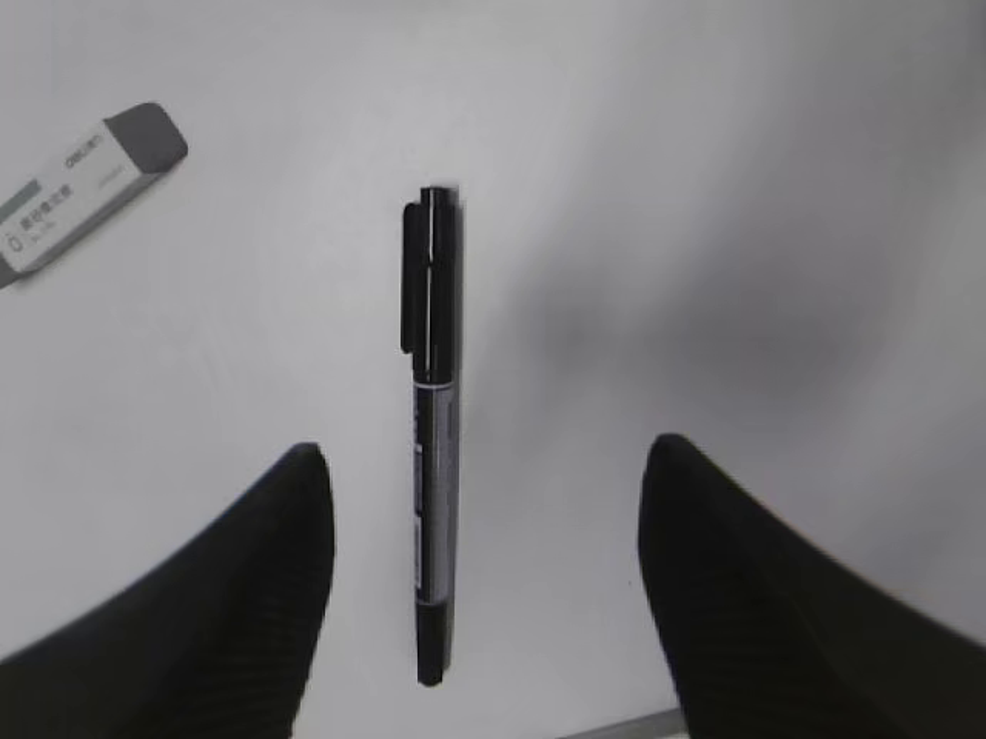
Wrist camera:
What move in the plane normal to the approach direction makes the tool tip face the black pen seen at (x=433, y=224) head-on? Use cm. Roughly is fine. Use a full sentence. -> The in-plane displacement between the gripper axis and the black pen seen at (x=433, y=224) amounts to 1 centimeter left and 2 centimeters up.
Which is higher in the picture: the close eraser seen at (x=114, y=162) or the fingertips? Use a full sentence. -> The close eraser seen at (x=114, y=162) is higher in the picture.
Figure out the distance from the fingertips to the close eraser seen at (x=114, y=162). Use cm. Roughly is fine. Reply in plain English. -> Straight-line range from the fingertips to the close eraser seen at (x=114, y=162): 13 centimeters.
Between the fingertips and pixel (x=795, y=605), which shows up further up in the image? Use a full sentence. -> In the image, the fingertips appear further up.
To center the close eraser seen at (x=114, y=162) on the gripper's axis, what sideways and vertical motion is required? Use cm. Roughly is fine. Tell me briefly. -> Shift 9 centimeters left and 4 centimeters up.
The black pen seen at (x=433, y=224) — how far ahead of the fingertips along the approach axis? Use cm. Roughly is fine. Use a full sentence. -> Looking down the gripper's axis, the fingertips are behind the black pen seen at (x=433, y=224) by 8 centimeters.
